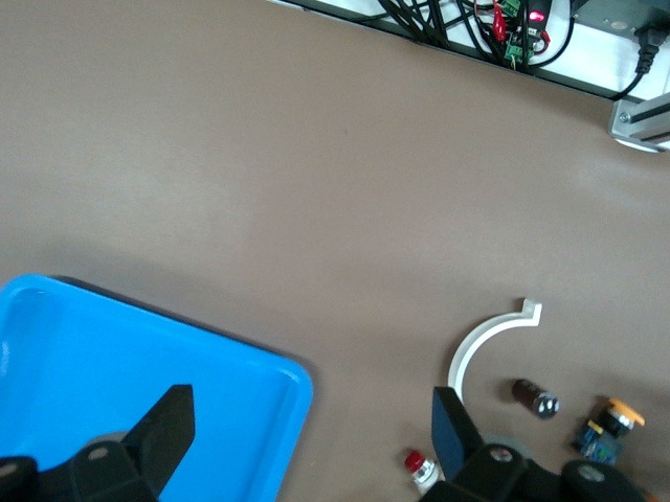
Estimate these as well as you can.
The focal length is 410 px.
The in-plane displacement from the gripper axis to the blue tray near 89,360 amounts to 10.2 inches to the left and 3.0 inches down.
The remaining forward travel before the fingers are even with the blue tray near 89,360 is 10.5 inches.
